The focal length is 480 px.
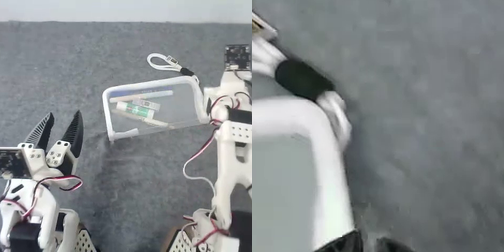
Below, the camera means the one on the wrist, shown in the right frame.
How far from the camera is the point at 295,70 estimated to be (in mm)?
280

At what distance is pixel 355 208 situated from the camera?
26.2 cm

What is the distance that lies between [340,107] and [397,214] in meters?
0.068

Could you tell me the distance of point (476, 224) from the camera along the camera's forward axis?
26.3 centimetres

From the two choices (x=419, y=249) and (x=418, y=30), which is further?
(x=418, y=30)

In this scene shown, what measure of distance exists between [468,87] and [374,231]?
111 millimetres

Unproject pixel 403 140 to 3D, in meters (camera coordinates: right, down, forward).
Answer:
(0.015, 0.008, 0.285)

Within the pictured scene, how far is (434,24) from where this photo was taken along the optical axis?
12.85 inches

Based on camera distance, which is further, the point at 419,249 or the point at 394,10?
the point at 394,10

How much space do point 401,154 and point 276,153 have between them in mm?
72

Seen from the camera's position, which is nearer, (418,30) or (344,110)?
(344,110)

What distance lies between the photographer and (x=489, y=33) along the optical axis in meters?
0.327

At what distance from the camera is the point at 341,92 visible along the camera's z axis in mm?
296

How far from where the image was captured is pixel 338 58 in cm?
30.7

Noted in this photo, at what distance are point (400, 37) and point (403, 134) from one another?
71 millimetres

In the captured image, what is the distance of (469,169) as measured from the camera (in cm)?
27.9

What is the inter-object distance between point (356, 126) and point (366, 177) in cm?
3.3

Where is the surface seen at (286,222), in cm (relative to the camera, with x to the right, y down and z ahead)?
(-4.3, 4.5, 22.7)

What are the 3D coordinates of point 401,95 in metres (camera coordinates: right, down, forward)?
(0.015, -0.019, 0.299)

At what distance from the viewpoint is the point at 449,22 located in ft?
1.076

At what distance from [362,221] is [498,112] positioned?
0.110 m
